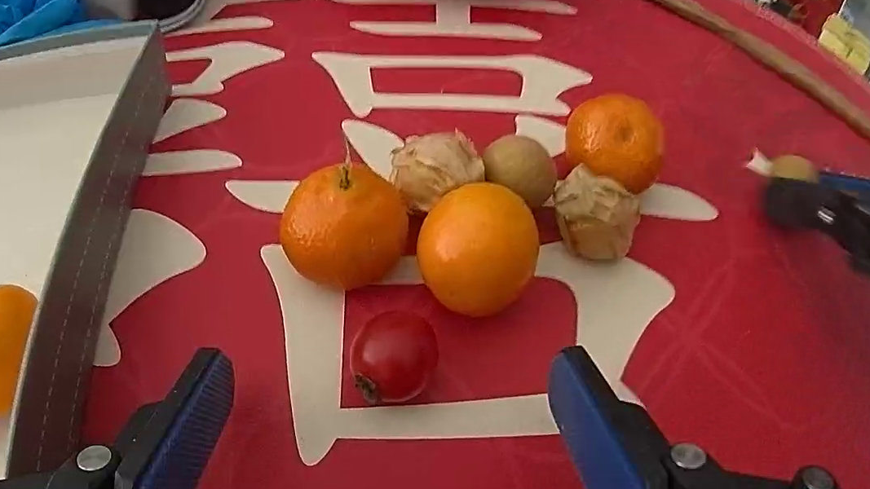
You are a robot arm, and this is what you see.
How far off is the cherry tomato at (395, 350) from whoever took this picture?
Answer:
~116 millimetres
Estimate the cherry tomato at (395, 350)'s real width, not how big it looks in the image.
Answer:
~21 millimetres
